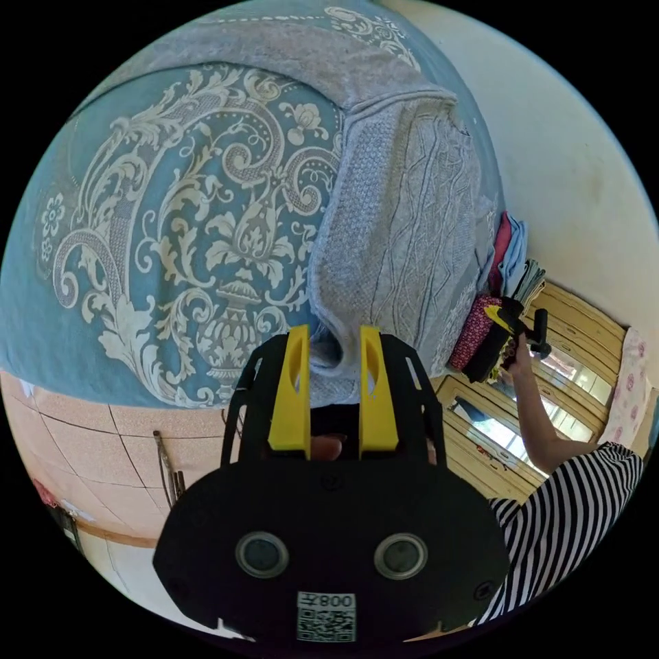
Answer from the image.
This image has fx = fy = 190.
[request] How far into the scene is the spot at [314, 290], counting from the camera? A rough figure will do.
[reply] around 19 cm
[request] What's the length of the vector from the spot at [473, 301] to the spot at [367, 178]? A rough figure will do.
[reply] around 72 cm
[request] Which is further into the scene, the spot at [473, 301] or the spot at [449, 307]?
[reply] the spot at [473, 301]
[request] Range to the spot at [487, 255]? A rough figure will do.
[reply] around 56 cm
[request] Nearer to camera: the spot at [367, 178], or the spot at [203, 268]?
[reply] the spot at [203, 268]
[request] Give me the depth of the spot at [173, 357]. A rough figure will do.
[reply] around 13 cm
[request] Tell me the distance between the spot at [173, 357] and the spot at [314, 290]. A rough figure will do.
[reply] around 15 cm
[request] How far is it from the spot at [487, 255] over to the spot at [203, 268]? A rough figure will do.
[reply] around 85 cm
